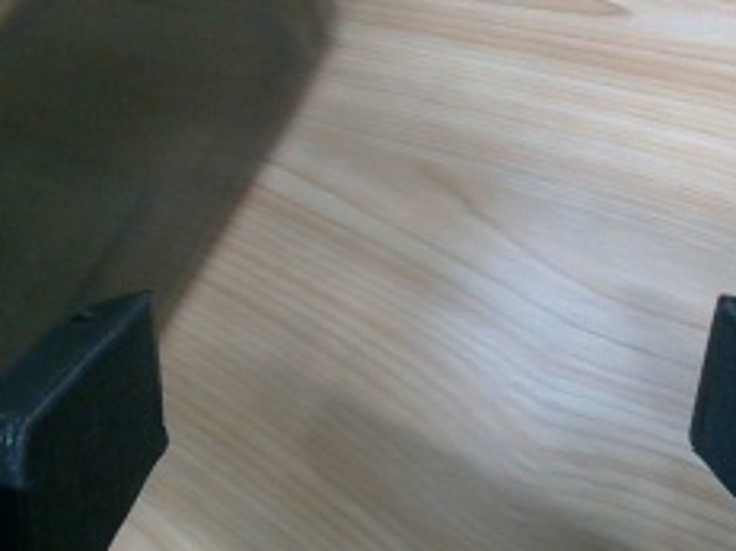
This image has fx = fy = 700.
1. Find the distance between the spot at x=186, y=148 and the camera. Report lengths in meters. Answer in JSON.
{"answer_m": 0.18}
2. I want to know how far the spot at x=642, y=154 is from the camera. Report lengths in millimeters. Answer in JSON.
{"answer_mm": 150}
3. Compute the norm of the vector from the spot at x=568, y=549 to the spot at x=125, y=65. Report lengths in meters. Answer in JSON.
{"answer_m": 0.18}
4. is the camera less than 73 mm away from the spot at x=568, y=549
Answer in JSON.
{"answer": false}
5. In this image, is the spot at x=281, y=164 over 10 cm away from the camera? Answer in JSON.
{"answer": true}
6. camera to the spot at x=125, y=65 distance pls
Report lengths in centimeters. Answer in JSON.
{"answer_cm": 21}
